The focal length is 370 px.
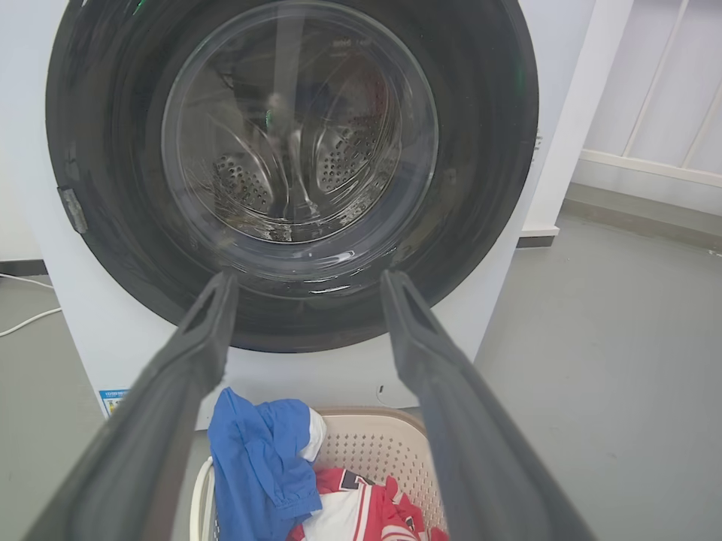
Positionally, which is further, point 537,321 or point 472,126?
point 537,321

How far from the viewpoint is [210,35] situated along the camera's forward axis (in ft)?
1.065

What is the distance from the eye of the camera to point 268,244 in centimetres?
48.6

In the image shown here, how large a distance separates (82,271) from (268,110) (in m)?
0.291

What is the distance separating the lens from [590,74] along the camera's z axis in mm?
1089

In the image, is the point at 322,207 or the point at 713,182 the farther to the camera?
the point at 713,182

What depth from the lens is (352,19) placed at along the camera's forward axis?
0.341 meters

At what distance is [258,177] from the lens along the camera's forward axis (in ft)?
1.448

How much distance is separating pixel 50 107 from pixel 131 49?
9.1 centimetres

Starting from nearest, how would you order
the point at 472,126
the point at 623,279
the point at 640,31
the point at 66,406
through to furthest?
the point at 472,126 → the point at 66,406 → the point at 623,279 → the point at 640,31

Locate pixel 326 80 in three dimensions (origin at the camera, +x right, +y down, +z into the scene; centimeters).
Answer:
(-3.8, -20.5, 39.0)

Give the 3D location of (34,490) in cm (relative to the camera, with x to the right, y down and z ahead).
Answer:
(-49.8, 34.1, 50.2)

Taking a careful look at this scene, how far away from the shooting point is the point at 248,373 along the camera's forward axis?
1.789 feet

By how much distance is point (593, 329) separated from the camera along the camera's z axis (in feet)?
3.271

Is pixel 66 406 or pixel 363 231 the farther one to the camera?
pixel 66 406

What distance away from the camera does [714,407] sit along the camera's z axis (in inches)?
31.87

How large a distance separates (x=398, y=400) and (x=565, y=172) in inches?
39.19

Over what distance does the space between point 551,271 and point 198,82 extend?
1.173m

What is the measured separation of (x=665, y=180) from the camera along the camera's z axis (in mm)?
1656

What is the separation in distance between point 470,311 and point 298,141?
0.360 m

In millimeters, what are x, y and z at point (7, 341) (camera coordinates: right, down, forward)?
(-796, 164, 735)

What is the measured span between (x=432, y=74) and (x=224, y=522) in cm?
54.7

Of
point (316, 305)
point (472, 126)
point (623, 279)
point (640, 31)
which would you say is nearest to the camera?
point (472, 126)
